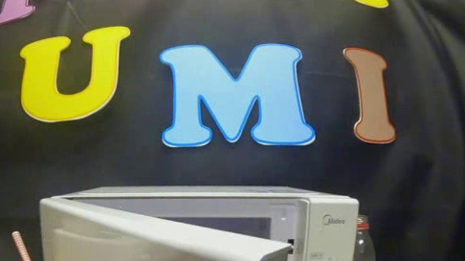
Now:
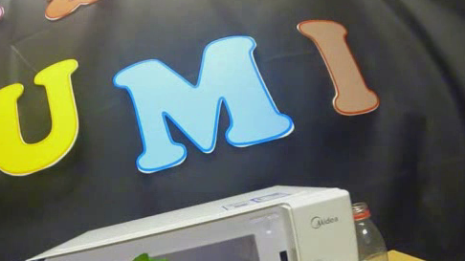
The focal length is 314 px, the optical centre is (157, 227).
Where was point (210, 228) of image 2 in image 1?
[234, 204]
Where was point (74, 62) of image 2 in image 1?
[126, 30]
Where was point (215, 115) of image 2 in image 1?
[247, 110]
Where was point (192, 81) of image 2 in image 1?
[234, 75]
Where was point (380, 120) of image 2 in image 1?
[391, 154]
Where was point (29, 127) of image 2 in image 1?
[65, 79]
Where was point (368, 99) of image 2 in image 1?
[387, 132]
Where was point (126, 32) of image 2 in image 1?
[184, 15]
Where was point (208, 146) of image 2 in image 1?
[232, 136]
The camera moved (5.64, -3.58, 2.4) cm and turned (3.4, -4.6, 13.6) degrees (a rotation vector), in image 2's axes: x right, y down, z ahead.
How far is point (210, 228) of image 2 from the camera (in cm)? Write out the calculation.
Same point in image 1: (234, 204)
Lens distortion: small
Corrected for the turn = (234, 204) rotated by (-3.4, 4.6, -13.6) degrees = (255, 201)
Shift in x = 255 - 210 = 45 px
Pixels from centre = 255 - 157 = 98 px
Depth = (focal length * move right - pixels from centre * move ahead) / shift = (314 * 5.64 - 98 * 2.4) / 45 = (1770.96 - 235.2) / 45 = 1535.76 / 45 = 34.1 cm
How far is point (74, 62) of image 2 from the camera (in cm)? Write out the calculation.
Same point in image 1: (126, 30)
Lens distortion: too large to triangulate
Depth by eye: about 66.8 cm
